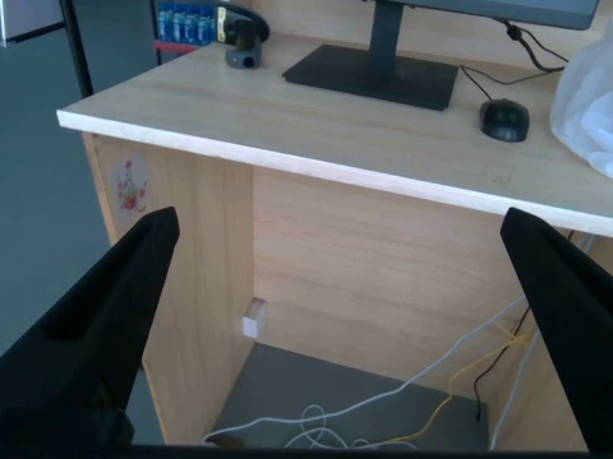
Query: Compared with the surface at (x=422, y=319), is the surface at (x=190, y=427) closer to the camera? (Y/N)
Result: Y.
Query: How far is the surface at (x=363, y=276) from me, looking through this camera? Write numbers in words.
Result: One hundred ten centimetres.
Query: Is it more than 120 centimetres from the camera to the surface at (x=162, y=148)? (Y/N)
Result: N.
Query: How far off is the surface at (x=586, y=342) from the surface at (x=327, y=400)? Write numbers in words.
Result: One hundred twenty-four centimetres.
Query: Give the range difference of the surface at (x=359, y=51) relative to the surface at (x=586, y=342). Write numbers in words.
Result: Sixty centimetres.
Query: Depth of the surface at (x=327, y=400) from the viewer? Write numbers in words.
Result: One hundred twenty-three centimetres.
